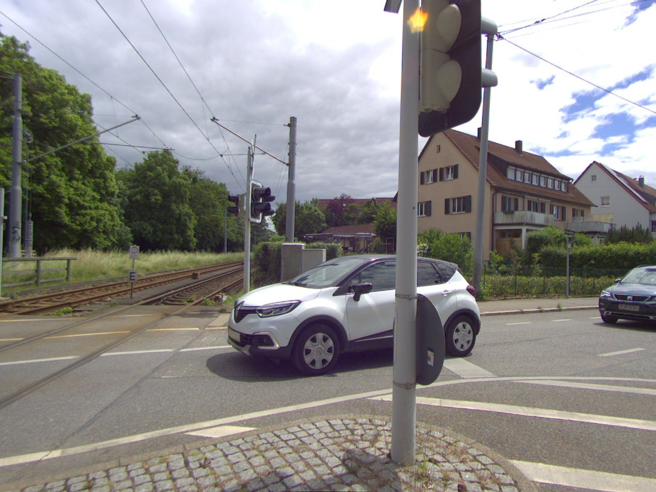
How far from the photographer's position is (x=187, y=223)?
7275 centimetres

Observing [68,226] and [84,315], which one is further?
[68,226]

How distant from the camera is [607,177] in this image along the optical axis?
48003 millimetres

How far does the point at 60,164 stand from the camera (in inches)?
1243

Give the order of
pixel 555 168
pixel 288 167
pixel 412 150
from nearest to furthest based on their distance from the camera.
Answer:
pixel 412 150 → pixel 288 167 → pixel 555 168

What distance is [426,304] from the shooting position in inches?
240

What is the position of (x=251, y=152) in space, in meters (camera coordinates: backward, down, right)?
(-10.35, -2.29, -1.96)

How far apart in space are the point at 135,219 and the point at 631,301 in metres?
68.4

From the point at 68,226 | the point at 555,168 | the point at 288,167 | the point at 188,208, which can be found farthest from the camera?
the point at 188,208

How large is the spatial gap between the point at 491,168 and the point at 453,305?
3040cm

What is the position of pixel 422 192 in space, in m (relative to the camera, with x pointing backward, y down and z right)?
(-36.91, -4.72, 8.61)

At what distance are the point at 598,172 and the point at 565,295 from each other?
40638mm

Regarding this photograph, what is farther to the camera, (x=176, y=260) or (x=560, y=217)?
(x=560, y=217)

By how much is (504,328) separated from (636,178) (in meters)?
65.1

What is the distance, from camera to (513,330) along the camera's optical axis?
811 centimetres

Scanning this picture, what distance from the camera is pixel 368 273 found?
19.7 ft

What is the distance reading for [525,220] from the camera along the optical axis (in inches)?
1176

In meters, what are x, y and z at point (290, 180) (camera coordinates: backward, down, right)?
(-17.92, -2.79, -1.64)

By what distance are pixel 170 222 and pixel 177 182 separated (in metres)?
6.59

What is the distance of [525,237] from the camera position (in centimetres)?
2859

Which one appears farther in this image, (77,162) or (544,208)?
(544,208)

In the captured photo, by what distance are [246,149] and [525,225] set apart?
2964cm

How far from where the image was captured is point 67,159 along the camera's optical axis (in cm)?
3219
